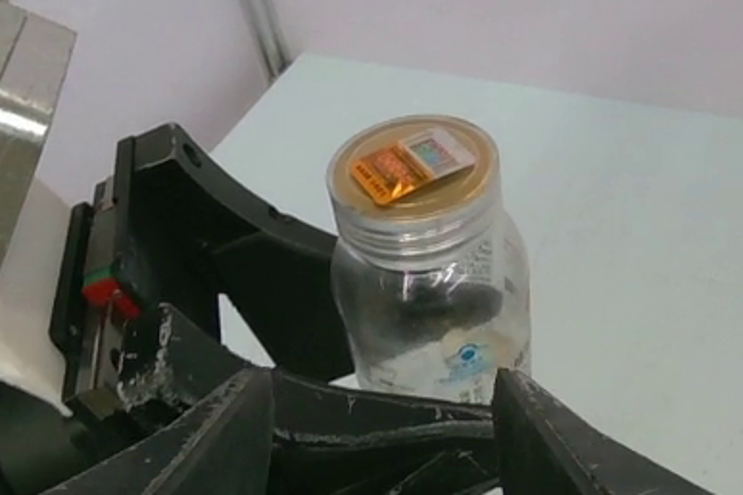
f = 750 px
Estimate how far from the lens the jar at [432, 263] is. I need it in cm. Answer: Approximately 17.4 centimetres.
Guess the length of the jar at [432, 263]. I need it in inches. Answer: Around 2.8 inches long.
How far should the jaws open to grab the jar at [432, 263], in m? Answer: 0.049 metres wide.
